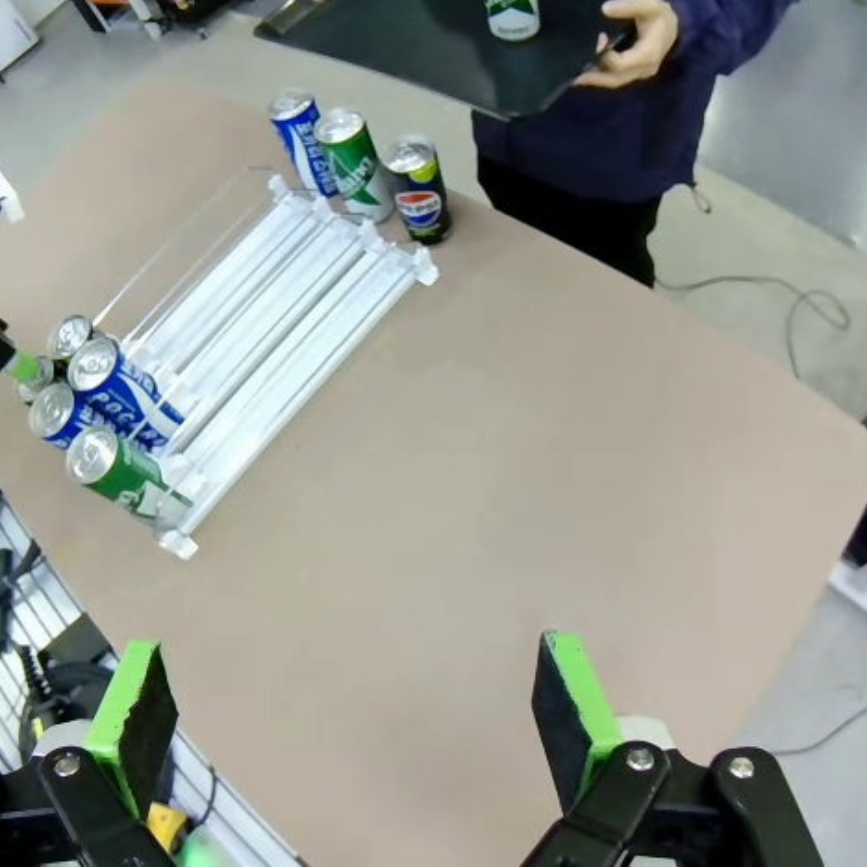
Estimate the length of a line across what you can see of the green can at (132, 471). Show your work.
Physical span ~ 5.1 cm
Edge pixels: (114, 502), (144, 451)
Span in the image = sqrt((144 - 114)**2 + (502 - 451)**2) = 59 px
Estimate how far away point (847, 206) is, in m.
1.511
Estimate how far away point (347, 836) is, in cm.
48.7
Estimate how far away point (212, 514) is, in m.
0.636
